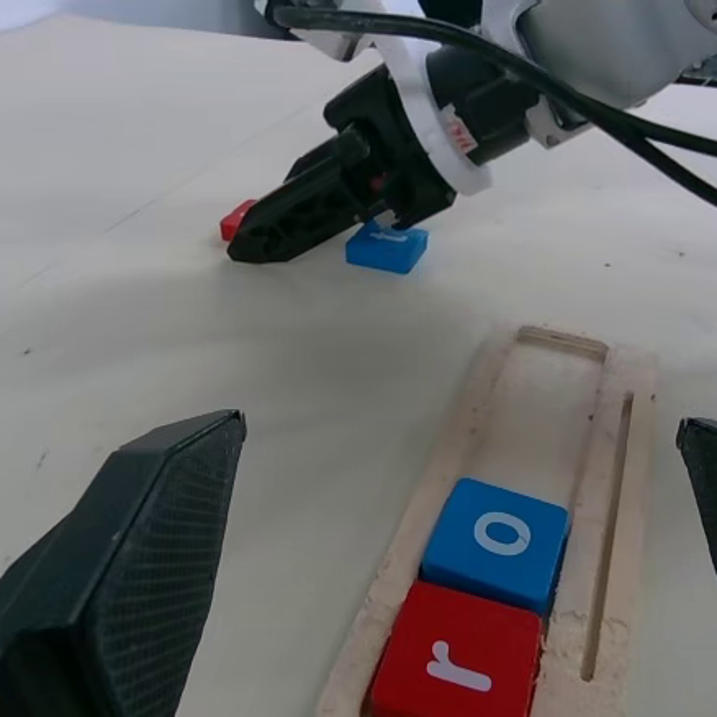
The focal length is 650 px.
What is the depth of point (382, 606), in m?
0.138
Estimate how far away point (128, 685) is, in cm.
6.2
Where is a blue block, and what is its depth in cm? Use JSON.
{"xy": [388, 246], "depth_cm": 27.3}
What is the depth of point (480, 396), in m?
0.205
